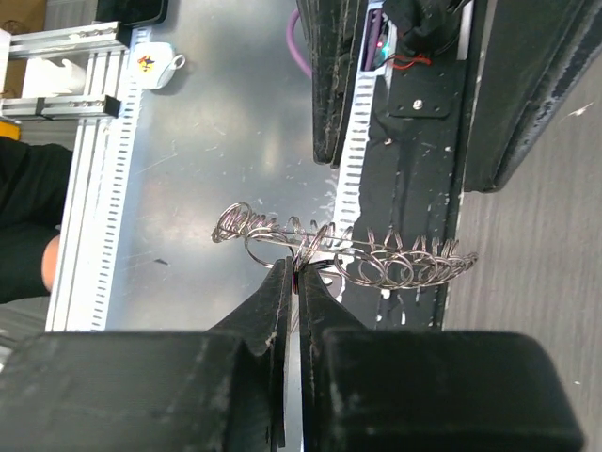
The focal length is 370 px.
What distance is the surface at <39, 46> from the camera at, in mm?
624 millimeters

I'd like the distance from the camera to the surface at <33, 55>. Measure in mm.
644 millimeters

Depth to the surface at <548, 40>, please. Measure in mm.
78 millimeters

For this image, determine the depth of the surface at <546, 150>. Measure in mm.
376 millimeters

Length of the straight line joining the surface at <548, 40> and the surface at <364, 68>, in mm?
405 millimeters

